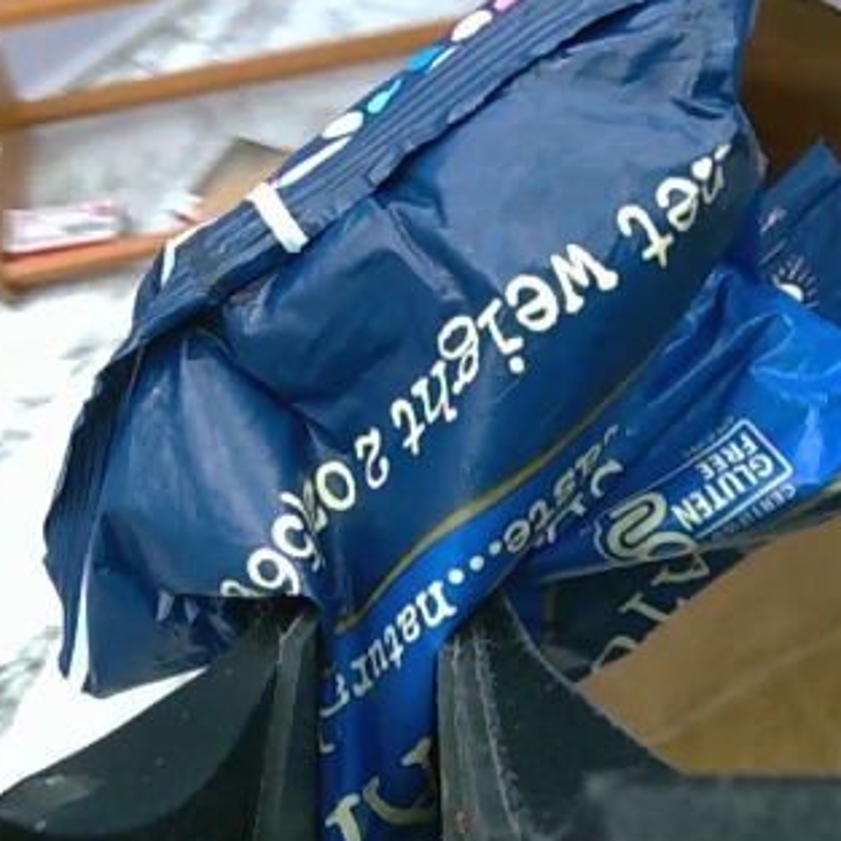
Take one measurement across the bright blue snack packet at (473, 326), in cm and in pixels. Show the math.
True size: about 4.9 cm
Edges: (239, 207), (624, 404)
Size in pixels = sqrt((624 - 239)^2 + (404 - 207)^2) = 432 px
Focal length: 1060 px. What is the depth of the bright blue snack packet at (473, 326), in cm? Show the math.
Distance = focal length * true size / size in pixels = 1060 * 4.9 / 432 = 12.0 cm
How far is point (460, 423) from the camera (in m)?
0.112
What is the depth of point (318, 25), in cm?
79.2
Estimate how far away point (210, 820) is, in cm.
6.4
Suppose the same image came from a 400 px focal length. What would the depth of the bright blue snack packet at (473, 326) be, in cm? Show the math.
Distance = focal length * true size / size in pixels = 400 * 4.9 / 432 = 4.5 cm
